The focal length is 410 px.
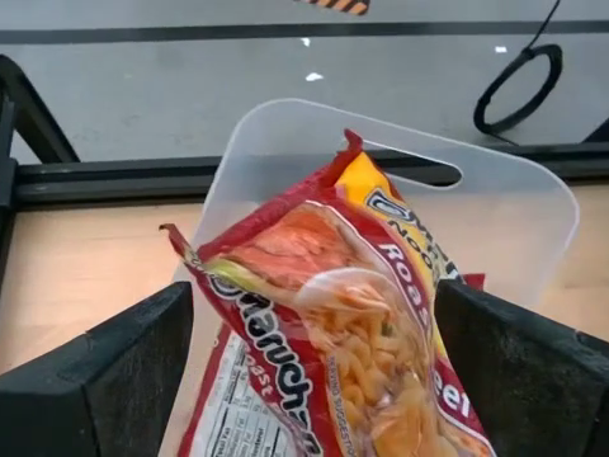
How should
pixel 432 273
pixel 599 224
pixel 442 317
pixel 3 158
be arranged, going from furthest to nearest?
pixel 599 224 > pixel 3 158 > pixel 432 273 > pixel 442 317

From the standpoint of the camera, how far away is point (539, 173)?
25.4 centimetres

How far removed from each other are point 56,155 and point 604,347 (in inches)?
12.41

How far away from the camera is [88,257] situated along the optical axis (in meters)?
0.215

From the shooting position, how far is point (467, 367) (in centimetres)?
9.4

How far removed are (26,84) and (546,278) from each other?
330mm

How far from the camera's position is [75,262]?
8.40 inches

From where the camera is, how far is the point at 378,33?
1468 millimetres

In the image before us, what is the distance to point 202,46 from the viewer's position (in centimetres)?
136.1

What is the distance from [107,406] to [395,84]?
4.708 ft

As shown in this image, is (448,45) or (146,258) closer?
(146,258)

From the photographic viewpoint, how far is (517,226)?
0.249 m

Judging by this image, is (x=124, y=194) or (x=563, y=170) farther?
(x=563, y=170)

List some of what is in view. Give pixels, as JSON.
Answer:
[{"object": "red-orange ramen packet", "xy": [345, 331]}]

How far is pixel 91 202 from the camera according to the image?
227 millimetres

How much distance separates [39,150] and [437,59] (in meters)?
1.430

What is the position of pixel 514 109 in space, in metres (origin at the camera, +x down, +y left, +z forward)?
(-0.365, -0.644, 1.302)

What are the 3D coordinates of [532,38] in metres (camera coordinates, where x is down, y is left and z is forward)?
(-0.681, -0.816, 1.524)
